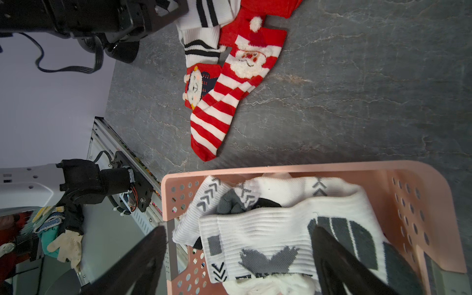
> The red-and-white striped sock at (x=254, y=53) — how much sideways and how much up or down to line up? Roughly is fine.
About 3 centimetres to the right and 9 centimetres up.
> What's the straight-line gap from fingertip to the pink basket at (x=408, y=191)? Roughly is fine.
My estimate: 15 centimetres.
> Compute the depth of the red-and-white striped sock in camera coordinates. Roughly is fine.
The depth is 25 centimetres.
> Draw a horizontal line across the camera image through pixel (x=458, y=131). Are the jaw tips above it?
No.
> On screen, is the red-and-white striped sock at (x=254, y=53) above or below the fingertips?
In the image, the red-and-white striped sock at (x=254, y=53) is above the fingertips.
